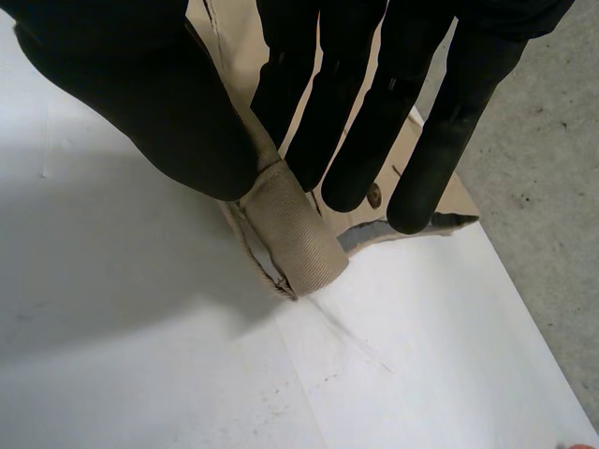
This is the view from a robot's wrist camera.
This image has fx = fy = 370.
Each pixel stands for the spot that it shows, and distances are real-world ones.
pixel (41,329) to pixel (533,50) dist: 686 mm
depth reading for pixel (317,313): 191 mm
3D distance between pixel (255,329) and pixel (97,376): 65 mm
larger camera distance pixel (97,376) or pixel (255,329): pixel (255,329)
nearest to cam (pixel (533,50)|pixel (274,302)): pixel (274,302)
point-to-point distance pixel (317,313)–pixel (66,140): 135 mm
pixel (66,140) depth estimate: 133 mm
